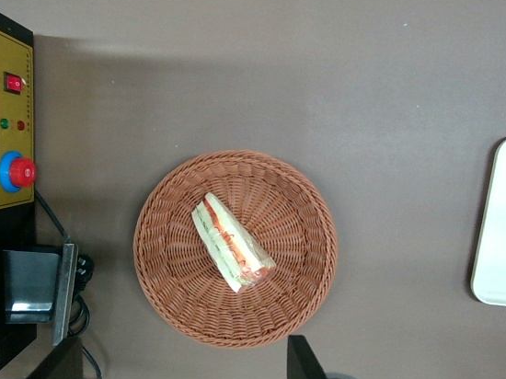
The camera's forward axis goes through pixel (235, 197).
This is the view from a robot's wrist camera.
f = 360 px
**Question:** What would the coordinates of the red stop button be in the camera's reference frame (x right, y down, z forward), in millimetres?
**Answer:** (-306, -56, 484)

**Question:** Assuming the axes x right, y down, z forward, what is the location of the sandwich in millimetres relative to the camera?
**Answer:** (-3, 61, 465)

